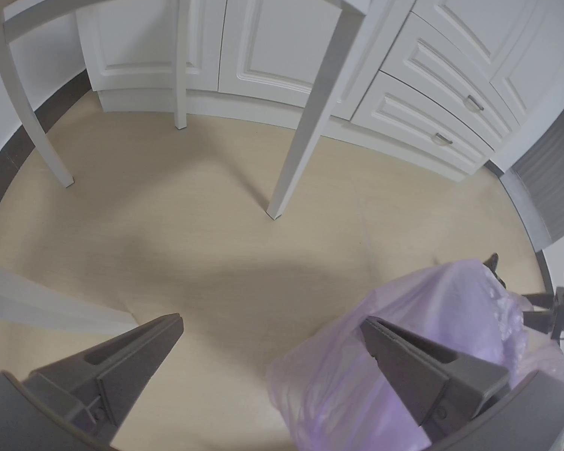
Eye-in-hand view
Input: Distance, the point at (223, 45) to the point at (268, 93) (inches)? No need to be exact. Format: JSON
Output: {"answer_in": 7}
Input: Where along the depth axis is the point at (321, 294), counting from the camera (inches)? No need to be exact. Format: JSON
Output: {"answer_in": 14}
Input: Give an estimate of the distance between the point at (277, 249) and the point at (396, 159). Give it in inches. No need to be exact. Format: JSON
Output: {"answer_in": 25}
